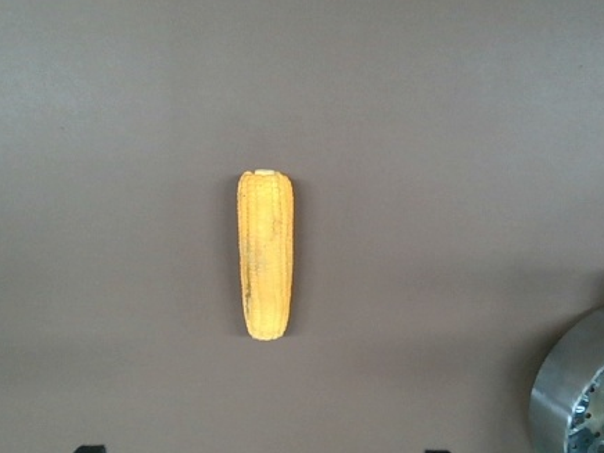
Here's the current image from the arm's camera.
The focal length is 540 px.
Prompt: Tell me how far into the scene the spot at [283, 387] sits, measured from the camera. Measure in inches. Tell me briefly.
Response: Close to 21.1 in.

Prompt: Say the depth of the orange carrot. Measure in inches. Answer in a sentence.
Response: I don't see the orange carrot anywhere in the frame.

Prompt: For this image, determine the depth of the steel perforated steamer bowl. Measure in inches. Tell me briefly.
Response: Maybe 18.9 in.

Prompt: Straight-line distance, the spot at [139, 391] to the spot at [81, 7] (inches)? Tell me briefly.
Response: roughly 14.3 in

